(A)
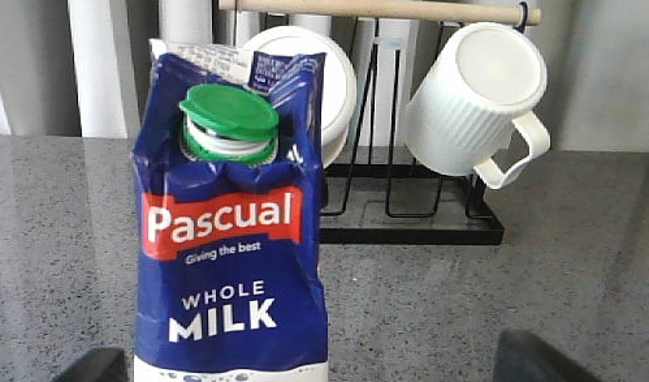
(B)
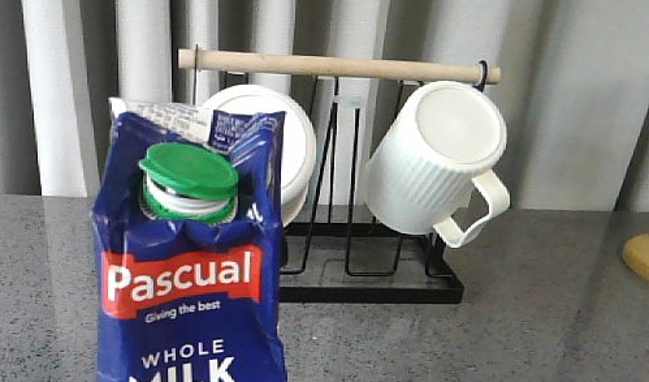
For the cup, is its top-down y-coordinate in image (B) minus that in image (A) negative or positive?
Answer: Positive
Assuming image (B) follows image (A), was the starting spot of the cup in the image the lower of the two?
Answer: No
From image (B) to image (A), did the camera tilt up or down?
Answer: Down
